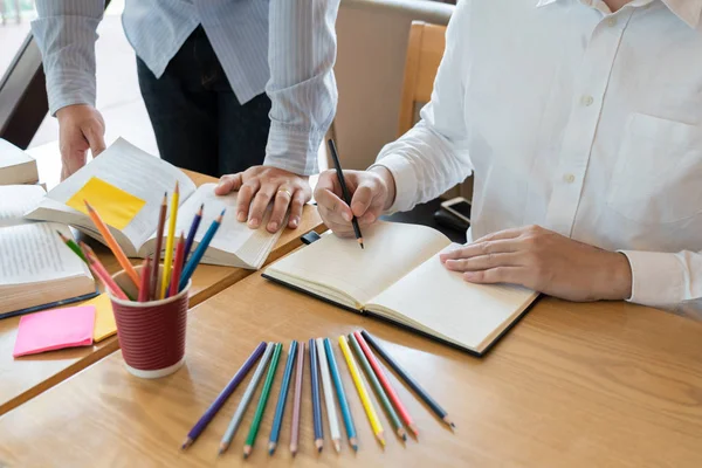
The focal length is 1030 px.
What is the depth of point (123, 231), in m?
1.263
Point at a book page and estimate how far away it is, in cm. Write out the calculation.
Pixel: (367, 262)
Opposite edges: (267, 272), (449, 241)
Size in the image = sqrt((449 - 267)^2 + (272 - 241)^2) = 185 px
True size: about 22.2 cm
Distance = focal length * true size / size in the image = 1030 * 22.2 / 185 = 123.6 cm
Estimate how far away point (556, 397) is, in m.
1.021
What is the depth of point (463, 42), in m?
1.435
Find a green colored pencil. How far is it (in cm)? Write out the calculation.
Pixel: (262, 401)
Opposite edges: (245, 458), (280, 343)
Size in the image = sqrt((280 - 245)^2 + (458 - 343)^2) = 120 px
True size: about 11.0 cm
Distance = focal length * true size / size in the image = 1030 * 11.0 / 120 = 94.4 cm
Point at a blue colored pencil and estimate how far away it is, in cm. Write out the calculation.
Pixel: (282, 399)
Opposite edges: (270, 454), (295, 341)
Size in the image = sqrt((295 - 270)^2 + (454 - 341)^2) = 116 px
True size: about 10.9 cm
Distance = focal length * true size / size in the image = 1030 * 10.9 / 116 = 96.8 cm
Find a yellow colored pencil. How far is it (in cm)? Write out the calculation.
Pixel: (170, 242)
Opposite edges: (162, 298), (177, 181)
Size in the image = sqrt((177 - 162)^2 + (298 - 181)^2) = 118 px
True size: about 11.4 cm
Distance = focal length * true size / size in the image = 1030 * 11.4 / 118 = 99.5 cm
